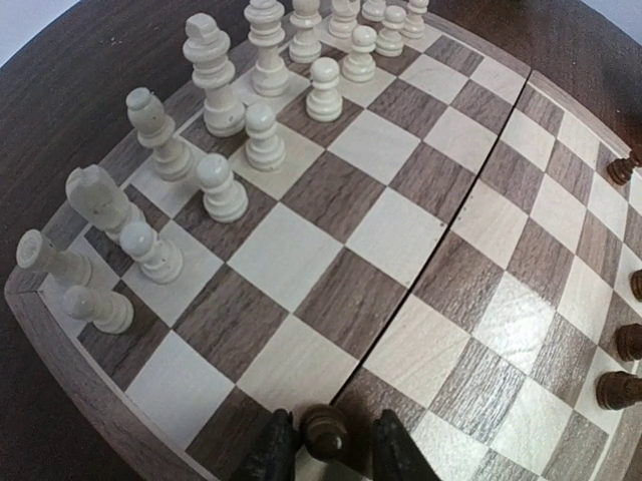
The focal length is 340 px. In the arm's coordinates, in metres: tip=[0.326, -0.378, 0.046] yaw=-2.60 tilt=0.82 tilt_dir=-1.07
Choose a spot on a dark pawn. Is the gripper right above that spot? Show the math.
Dark pawn: pixel (324, 431)
Spot straight below the gripper: (333, 425)
Gap right in the image: about -0.003 m
Gap up in the image: about 0.001 m
Image right, in the arm's axes = (cos(yaw), sin(yaw)) = (cos(-2.60), sin(-2.60)) = (-0.857, -0.516)
Image up, in the arm's axes = (-sin(yaw), cos(yaw)) = (0.516, -0.857)
Move = gap right * image right + gap up * image up = -0.003 * (-0.857, -0.516) + 0.001 * (0.516, -0.857) = (0.003, 0.001) m
Goal = tip + move = (0.326, -0.378) + (0.003, 0.001) = (0.329, -0.377) m
Distance to move = sqrt(0.003^2 + 0.001^2) = 0.003 m
Lined up (within 0.02 m)? 0.003 < 0.02, so yes
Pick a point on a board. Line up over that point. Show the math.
Board: pixel (437, 253)
Spot straight below the gripper: (333, 425)
Gap right in the image: about 0.039 m
Gap up in the image: about 0.058 m
Image right, in the arm's axes = (cos(yaw), sin(yaw)) = (cos(-2.60), sin(-2.60)) = (-0.857, -0.516)
Image up, in the arm's axes = (-sin(yaw), cos(yaw)) = (0.516, -0.857)
Move = gap right * image right + gap up * image up = 0.039 * (-0.857, -0.516) + 0.058 * (0.516, -0.857) = (-0.003, -0.070) m
Goal = tip + move = (0.326, -0.378) + (-0.003, -0.070) = (0.323, -0.448) m
Distance to move = sqrt((-0.003)^2 + (-0.070)^2) = 0.070 m
Lined up before moving (within 0.02 m)? 0.070 >= 0.02, so no
